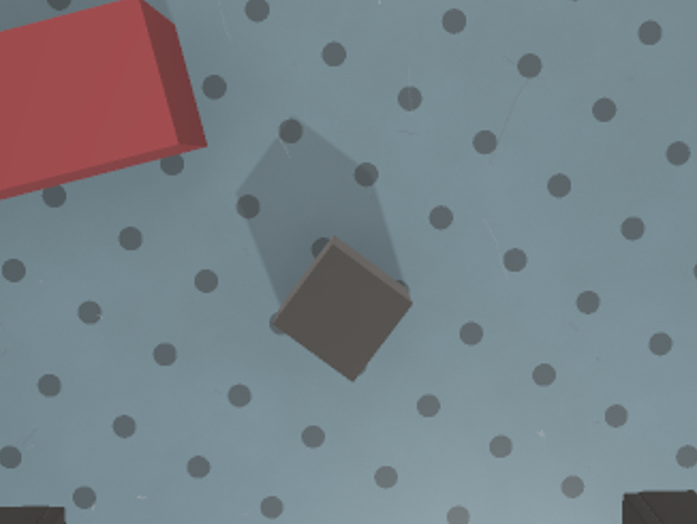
(1) Where along the depth axis is the block seen at (343, 309), counting from the camera?
Solution: That's 259 millimeters.
(2) Which is the more distant of point (43, 488) and point (105, 142)?
Solution: Looks like point (43, 488).
(3) What's the length of the vector from point (105, 142) to the block seen at (343, 309)?
Solution: It comes to 86 millimeters.
(4) Could you check if point (625, 264) is closer to the camera than 200 millimeters? (yes/no)
Solution: No
